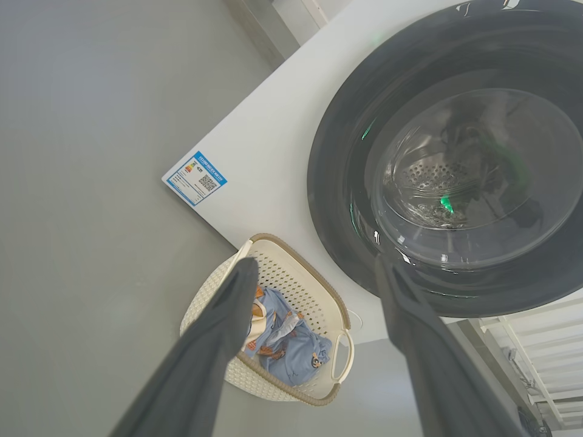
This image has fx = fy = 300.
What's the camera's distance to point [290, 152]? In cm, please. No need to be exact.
around 45 cm
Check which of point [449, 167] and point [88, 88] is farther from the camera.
point [88, 88]
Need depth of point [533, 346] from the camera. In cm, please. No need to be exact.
around 156 cm
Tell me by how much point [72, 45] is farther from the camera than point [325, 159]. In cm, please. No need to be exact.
around 14 cm
